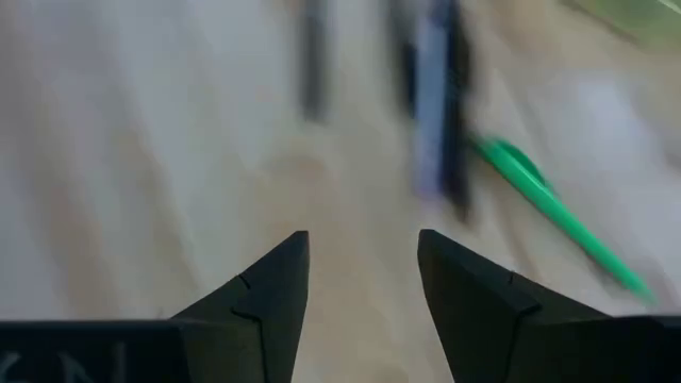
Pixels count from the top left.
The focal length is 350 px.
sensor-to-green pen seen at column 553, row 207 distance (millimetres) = 214
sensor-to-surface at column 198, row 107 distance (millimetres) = 205
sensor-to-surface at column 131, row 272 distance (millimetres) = 194
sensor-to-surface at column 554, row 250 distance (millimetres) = 212
